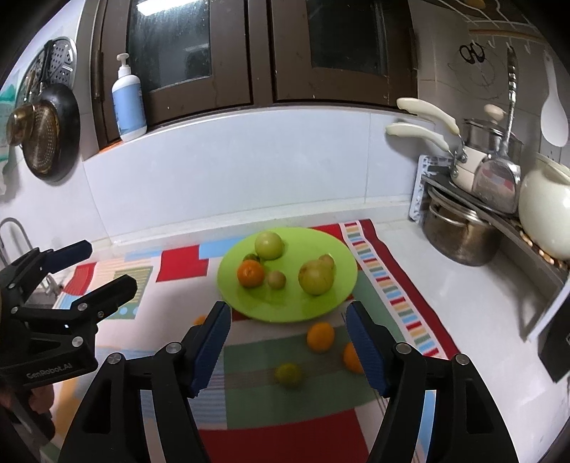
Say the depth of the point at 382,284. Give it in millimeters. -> About 321 mm from the camera.
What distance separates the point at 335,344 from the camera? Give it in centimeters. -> Roughly 24.4 cm.
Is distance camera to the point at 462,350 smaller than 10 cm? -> No.
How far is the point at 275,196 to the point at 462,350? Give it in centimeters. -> I'd say 41.2 cm.
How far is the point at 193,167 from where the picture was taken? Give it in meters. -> Maybe 0.351 m.
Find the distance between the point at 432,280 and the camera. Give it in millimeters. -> 316 mm or so.
